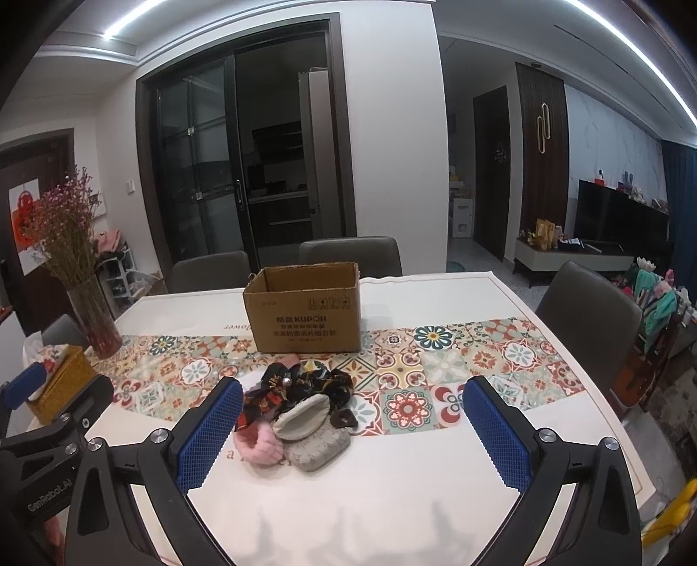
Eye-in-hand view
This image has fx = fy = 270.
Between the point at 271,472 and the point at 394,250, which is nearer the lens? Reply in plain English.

Of the point at 394,250 and the point at 271,472, the shallower in depth is the point at 271,472.

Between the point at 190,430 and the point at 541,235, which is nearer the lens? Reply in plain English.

Of the point at 541,235 and the point at 190,430, the shallower in depth is the point at 190,430.

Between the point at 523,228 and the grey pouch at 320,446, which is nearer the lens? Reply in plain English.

Of the grey pouch at 320,446 and the point at 523,228, the shallower in depth is the grey pouch at 320,446.

